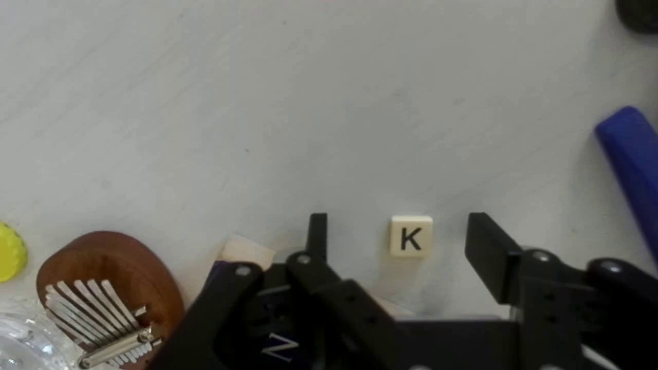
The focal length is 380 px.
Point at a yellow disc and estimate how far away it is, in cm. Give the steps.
Pixel: (10, 252)
Edge pixels: (14, 229), (14, 278)
Span in pixels = 278 − 229 = 49 px
Actual span ≈ 2.3 cm
Distance = focal length × actual span ÷ span in pixels = 380 × 2.3 ÷ 49 = 17.8 cm
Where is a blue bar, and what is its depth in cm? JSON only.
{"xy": [633, 169], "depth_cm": 15.2}
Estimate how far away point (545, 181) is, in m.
0.166
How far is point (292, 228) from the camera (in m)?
0.174
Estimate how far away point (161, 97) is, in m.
0.154
